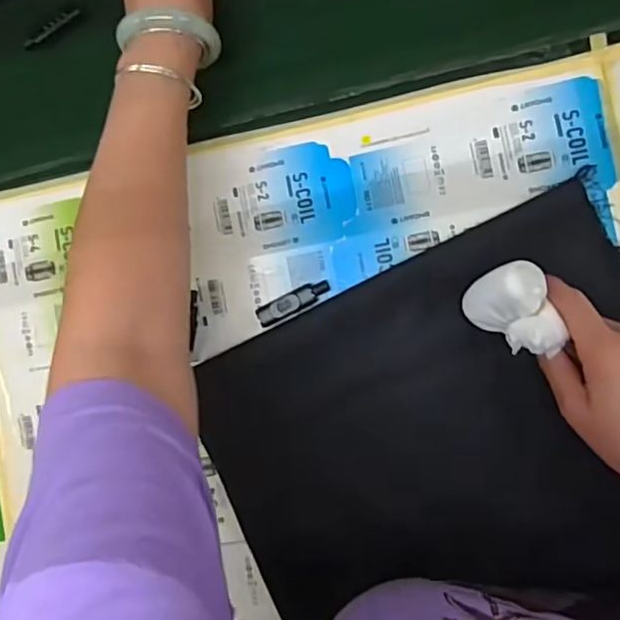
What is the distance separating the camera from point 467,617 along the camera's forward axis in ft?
0.919

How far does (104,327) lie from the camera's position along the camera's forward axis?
11.70 inches

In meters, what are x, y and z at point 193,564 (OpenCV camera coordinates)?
(-0.049, 0.104, 0.239)

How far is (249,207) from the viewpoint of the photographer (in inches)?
16.68

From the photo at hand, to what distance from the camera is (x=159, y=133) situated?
1.140 feet

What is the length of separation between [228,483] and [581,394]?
0.797ft

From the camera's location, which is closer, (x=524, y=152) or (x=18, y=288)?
(x=524, y=152)

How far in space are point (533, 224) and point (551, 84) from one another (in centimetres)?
10.0

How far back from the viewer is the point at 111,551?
0.728 feet

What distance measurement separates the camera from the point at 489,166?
398 mm

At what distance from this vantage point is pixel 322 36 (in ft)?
1.397

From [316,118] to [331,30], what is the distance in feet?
0.234

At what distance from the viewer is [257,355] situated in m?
0.412

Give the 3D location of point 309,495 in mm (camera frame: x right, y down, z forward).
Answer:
(-1, 125, 396)

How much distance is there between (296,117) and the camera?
422mm

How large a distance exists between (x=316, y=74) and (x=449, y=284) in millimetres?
189

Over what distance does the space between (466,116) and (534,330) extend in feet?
0.525

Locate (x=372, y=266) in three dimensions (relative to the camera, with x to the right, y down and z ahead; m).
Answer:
(0.045, -0.034, 0.413)

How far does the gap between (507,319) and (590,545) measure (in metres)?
0.152
